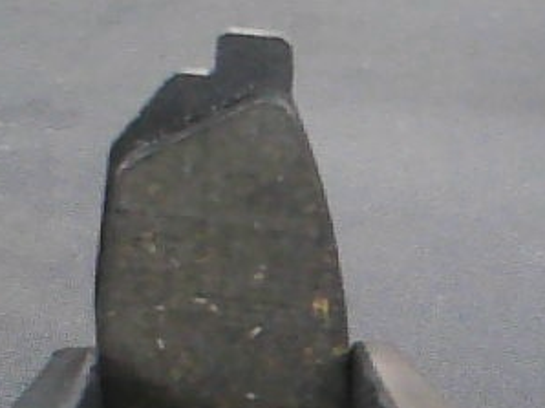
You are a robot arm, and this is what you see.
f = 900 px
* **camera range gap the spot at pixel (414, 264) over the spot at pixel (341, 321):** 43.0 cm
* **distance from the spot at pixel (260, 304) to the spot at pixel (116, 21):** 76.7 cm
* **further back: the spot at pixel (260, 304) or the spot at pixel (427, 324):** The spot at pixel (427, 324)
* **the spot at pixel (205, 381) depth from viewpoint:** 11.6 cm
